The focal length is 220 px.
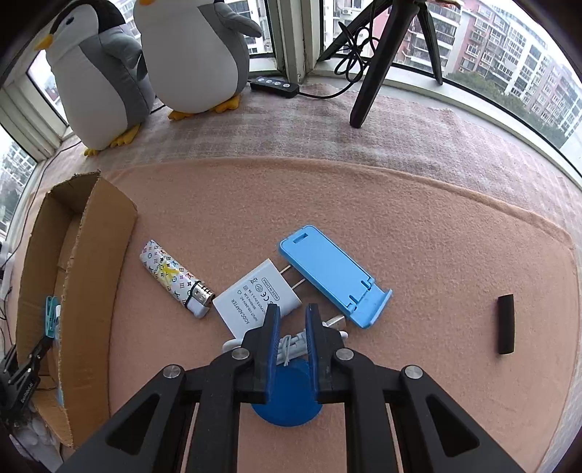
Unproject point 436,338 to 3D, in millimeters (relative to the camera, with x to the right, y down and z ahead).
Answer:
(108, 64, 133)

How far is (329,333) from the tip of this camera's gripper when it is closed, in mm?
42

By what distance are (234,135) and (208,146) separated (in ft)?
0.101

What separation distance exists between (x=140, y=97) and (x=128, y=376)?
1.129 ft

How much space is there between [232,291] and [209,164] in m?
0.134

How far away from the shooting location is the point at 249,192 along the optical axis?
0.183 m

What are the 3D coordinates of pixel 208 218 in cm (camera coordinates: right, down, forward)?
(-7.0, -2.8, 17.8)

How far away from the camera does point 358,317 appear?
0.129m

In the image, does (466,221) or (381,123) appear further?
(381,123)

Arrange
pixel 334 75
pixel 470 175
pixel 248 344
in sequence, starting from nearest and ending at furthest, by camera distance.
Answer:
pixel 248 344
pixel 470 175
pixel 334 75

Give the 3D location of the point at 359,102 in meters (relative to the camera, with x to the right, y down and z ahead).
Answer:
(0.068, -0.152, 0.182)

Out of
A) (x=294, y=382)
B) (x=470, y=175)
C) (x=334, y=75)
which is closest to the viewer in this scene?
(x=294, y=382)

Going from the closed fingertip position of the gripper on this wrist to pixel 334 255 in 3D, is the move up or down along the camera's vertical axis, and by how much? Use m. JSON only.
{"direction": "up", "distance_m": 0.034}

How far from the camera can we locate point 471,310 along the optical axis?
13.6cm

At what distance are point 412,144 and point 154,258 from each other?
0.892ft

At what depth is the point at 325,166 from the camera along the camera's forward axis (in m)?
0.184

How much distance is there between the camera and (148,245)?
0.540 ft

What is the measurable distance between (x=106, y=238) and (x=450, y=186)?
316 mm

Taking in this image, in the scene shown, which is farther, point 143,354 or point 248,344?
point 143,354

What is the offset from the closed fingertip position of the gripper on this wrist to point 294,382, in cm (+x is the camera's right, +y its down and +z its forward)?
(0.0, 4.1, -1.1)

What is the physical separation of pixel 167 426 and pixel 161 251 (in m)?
0.150

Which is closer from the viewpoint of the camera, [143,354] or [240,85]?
[143,354]

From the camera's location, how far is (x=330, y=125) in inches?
8.16

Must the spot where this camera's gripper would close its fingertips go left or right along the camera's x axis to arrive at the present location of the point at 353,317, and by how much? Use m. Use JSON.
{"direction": "right", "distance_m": 0.036}

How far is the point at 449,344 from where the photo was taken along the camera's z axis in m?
0.130

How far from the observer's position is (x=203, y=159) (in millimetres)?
200

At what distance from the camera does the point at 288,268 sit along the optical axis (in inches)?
6.16
